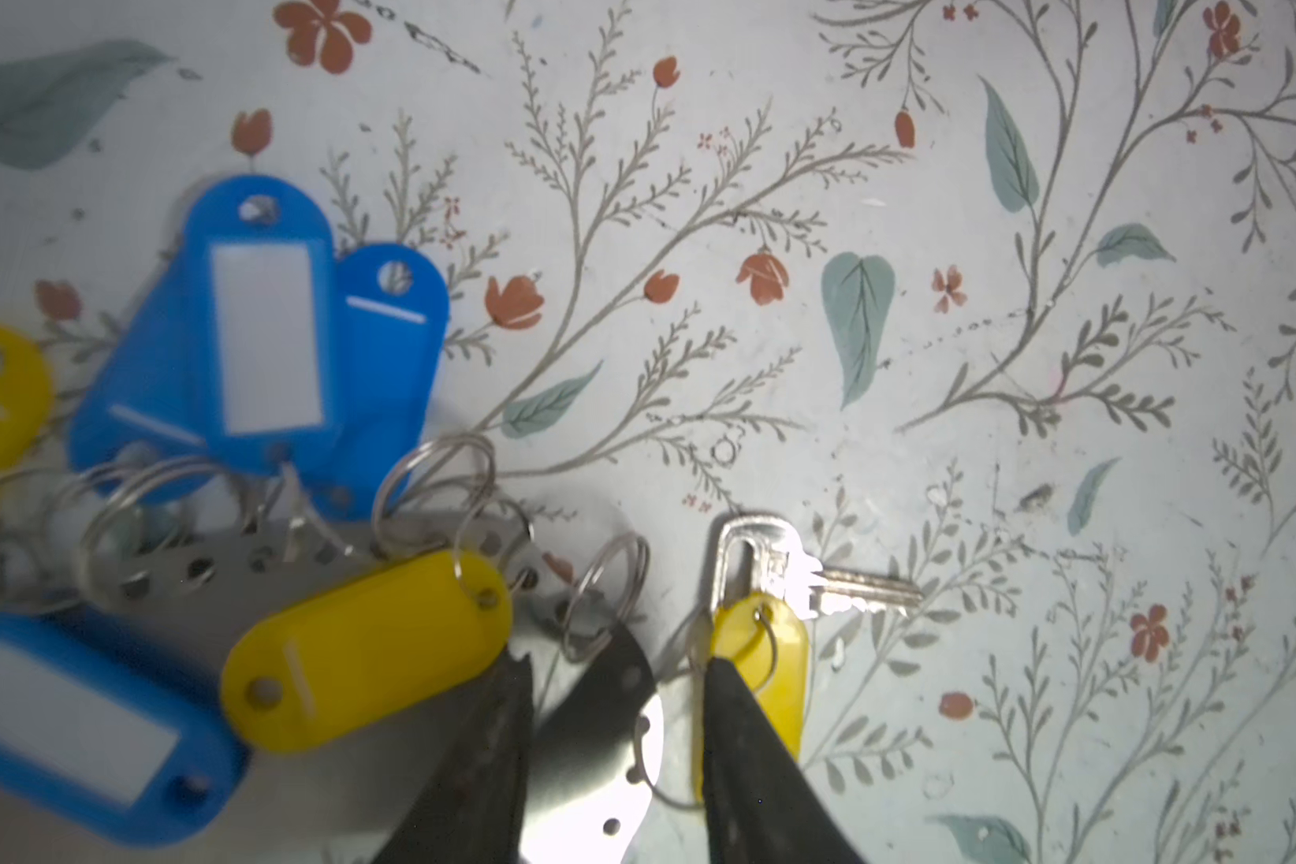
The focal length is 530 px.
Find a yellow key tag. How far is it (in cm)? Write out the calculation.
Position in the image: (394, 638)
Edge pixels: (338, 588), (393, 712)
Span in pixels = sqrt((393 - 338)^2 + (712 - 588)^2) = 136 px
Actual span: about 2.3 cm
Distance = focal length * actual span / span in pixels = 530 * 2.3 / 136 = 9.0 cm
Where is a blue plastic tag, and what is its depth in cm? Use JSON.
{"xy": [21, 704], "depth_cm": 8.5}
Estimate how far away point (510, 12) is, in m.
0.110
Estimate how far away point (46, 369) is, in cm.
9.0
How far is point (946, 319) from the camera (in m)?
0.130
